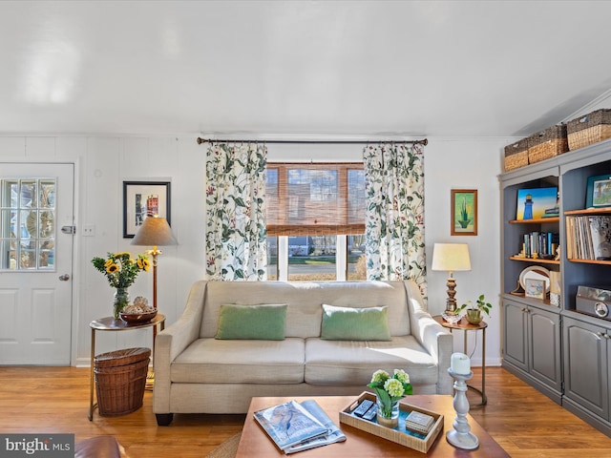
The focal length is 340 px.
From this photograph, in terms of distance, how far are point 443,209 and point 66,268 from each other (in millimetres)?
3836

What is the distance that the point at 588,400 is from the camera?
234 cm

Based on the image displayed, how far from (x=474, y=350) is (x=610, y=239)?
161 cm

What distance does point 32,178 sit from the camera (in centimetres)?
338

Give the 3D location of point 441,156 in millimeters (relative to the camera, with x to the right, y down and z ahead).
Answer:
(1391, -747, 3439)

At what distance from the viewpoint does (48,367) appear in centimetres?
330

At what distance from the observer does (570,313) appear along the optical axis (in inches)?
98.9

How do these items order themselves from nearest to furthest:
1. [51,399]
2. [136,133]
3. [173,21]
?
1. [173,21]
2. [51,399]
3. [136,133]

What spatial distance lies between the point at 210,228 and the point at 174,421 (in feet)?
5.39

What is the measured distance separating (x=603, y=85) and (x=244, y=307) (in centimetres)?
317

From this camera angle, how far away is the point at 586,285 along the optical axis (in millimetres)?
2600

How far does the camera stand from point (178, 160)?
3.38 meters

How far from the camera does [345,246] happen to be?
346 cm

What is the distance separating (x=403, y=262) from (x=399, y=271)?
92 mm

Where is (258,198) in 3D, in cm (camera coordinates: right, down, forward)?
(-46, -29, 330)

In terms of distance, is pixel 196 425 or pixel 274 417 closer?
pixel 274 417

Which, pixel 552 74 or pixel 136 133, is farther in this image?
pixel 136 133

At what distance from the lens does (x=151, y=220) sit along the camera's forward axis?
114 inches

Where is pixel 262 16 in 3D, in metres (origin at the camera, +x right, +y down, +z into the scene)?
(-0.21, -1.05, 1.66)

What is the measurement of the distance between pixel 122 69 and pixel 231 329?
2022mm

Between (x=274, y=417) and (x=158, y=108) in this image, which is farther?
(x=158, y=108)

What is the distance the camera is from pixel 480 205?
3.43 m

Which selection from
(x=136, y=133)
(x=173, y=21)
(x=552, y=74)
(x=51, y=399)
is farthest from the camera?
(x=136, y=133)
